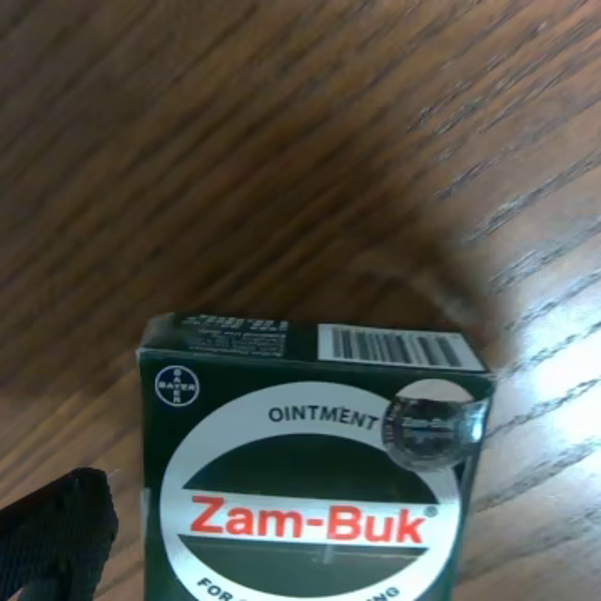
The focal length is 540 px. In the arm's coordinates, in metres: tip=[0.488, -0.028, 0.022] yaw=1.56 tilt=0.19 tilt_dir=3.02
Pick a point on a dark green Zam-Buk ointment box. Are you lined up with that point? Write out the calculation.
Dark green Zam-Buk ointment box: at (314, 419)
Going straight down, the gripper lands at: (353, 482)
Error right in the picture ≈ -0.007 m
Error up in the picture ≈ 0.012 m
Picture right, in the arm's axes = (cos(yaw), sin(yaw)) = (cos(1.56), sin(1.56)) = (0.011, 1.000)
Picture up, in the arm's axes = (-sin(yaw), cos(yaw)) = (-1.000, 0.011)
Move = error right * picture right + error up * picture up = -0.007 * (0.011, 1.000) + 0.012 * (-1.000, 0.011) = (-0.012, -0.007) m
Goal = tip + move = (0.488, -0.028) + (-0.012, -0.007) = (0.476, -0.035) m
Distance to move = sqrt((-0.012)^2 + (-0.007)^2) = 0.014 m
Lined up (within 0.02 m)? 0.014 < 0.02, so yes
